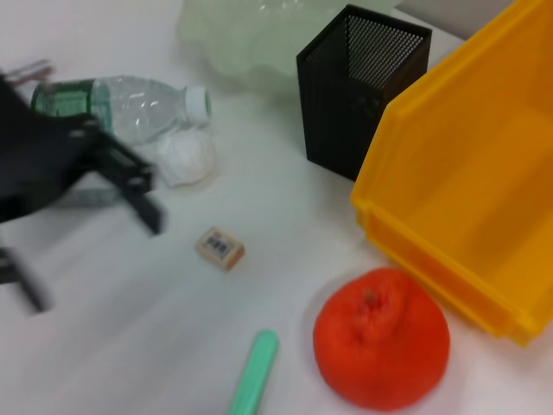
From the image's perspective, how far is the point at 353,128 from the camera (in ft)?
1.28

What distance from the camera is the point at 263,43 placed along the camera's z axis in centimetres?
56.1

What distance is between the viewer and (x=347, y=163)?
1.401ft

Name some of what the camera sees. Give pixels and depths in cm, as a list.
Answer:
- tiny beige eraser (220,247): 40.4 cm
- green label (73,98): 45.5 cm
- small white crumpled paper ball (187,157): 43.0 cm

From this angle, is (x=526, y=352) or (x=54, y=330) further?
(x=54, y=330)

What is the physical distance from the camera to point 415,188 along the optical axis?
0.40 metres

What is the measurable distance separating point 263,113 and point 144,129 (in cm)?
11.1

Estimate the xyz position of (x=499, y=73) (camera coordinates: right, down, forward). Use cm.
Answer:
(16.1, -10.0, 39.0)

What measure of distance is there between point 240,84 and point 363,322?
0.31 metres

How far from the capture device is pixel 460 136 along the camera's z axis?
0.40m

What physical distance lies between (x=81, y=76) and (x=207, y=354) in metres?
0.35

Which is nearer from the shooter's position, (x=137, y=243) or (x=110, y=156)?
(x=110, y=156)

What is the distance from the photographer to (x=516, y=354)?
1.128 feet

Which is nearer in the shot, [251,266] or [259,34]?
[251,266]

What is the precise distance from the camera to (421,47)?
0.37m

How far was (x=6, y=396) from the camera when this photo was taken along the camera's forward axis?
364 millimetres

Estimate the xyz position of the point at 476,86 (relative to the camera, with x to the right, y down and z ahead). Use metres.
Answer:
(0.137, -0.087, 0.373)

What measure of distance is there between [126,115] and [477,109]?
0.29 meters
